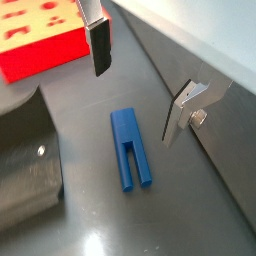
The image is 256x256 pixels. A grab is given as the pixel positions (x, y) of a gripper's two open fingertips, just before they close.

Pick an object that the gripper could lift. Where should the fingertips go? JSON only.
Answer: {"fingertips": [[107, 153], [147, 143]]}

